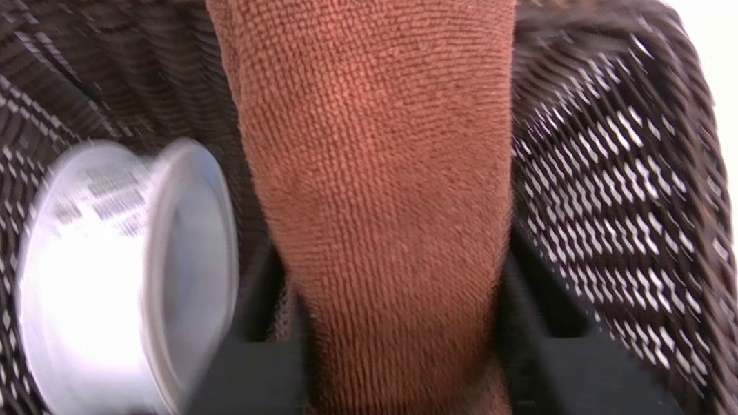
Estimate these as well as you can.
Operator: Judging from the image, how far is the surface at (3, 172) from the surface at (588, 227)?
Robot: 268mm
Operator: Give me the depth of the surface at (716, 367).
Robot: 165mm
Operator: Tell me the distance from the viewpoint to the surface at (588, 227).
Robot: 227mm
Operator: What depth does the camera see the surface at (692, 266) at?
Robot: 174mm
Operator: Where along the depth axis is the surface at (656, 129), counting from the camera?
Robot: 188mm
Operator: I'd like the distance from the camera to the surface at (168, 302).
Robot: 153mm
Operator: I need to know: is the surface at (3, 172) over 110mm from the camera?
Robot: yep
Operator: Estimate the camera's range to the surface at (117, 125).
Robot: 236mm
